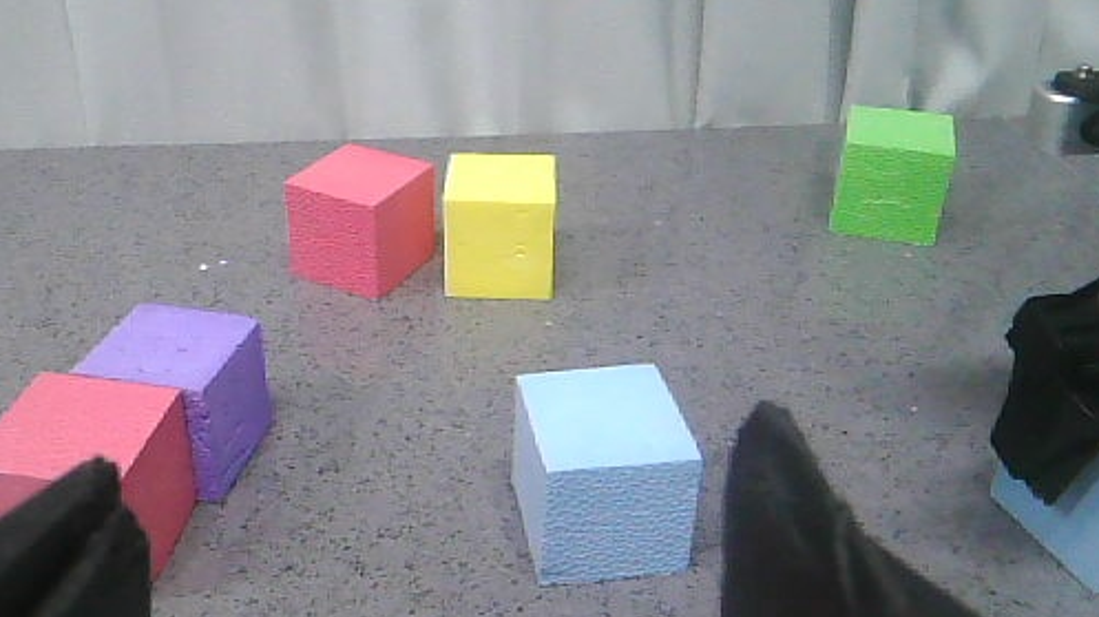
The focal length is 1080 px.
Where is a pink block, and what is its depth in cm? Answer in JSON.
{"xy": [361, 202], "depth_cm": 57.6}
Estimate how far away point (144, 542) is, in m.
0.105
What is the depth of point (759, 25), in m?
0.766
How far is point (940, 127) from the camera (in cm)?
65.3
